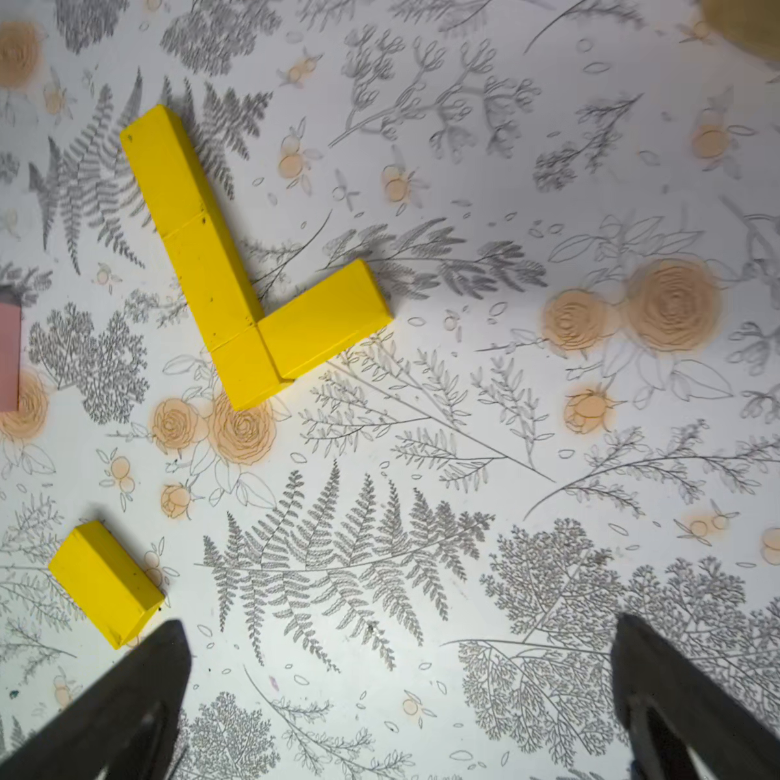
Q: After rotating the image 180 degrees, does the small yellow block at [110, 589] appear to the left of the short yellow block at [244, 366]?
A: no
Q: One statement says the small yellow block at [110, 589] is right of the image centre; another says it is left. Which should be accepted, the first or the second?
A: the second
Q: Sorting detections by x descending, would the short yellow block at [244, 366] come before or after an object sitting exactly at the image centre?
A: after
